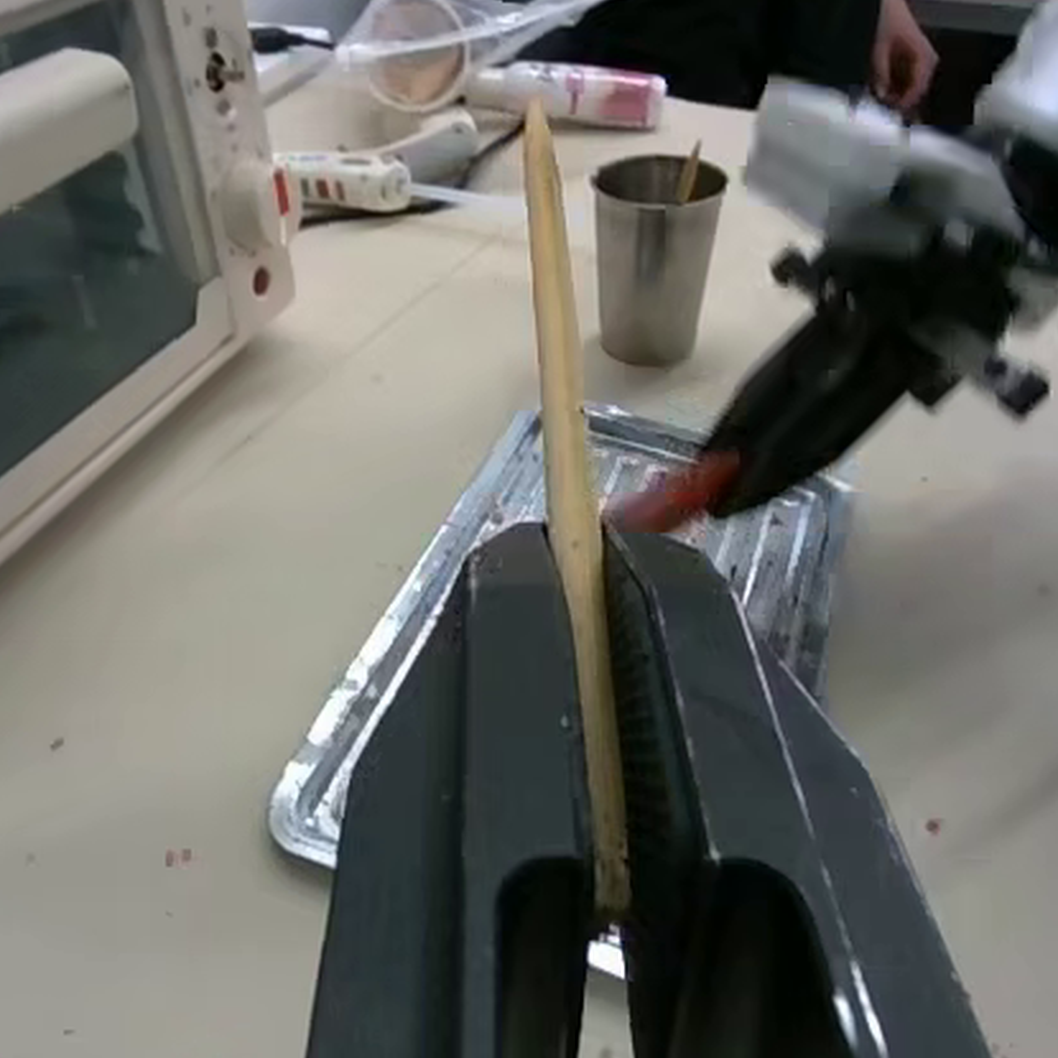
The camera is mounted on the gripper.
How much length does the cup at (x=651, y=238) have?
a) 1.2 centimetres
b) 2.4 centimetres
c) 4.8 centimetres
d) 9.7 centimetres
d) 9.7 centimetres

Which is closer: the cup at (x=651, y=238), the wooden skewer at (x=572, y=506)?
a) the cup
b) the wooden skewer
b) the wooden skewer

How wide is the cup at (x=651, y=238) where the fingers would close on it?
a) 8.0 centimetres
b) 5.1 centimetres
b) 5.1 centimetres

